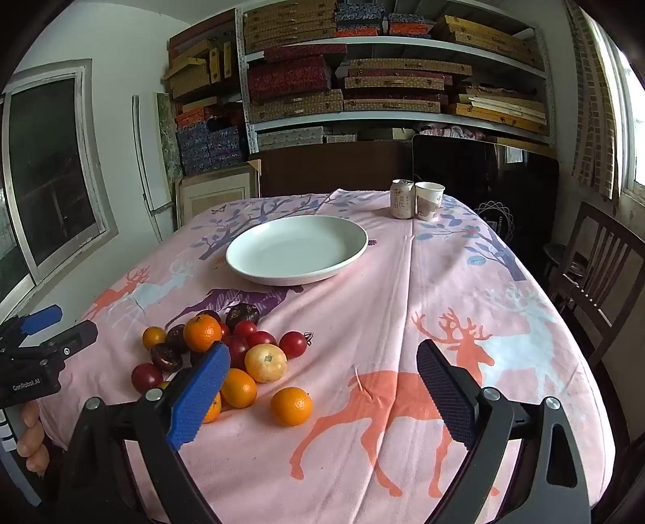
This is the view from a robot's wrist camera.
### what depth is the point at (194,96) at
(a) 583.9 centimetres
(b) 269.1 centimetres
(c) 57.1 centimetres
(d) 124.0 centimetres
d

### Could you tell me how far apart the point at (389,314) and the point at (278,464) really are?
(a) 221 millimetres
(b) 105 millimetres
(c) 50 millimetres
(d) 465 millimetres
a

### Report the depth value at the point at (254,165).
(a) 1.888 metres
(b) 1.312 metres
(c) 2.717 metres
b

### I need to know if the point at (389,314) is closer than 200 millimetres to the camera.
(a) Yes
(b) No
b

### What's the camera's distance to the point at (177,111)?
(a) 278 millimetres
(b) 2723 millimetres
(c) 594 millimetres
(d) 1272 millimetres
d

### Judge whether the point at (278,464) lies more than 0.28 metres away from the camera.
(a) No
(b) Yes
a

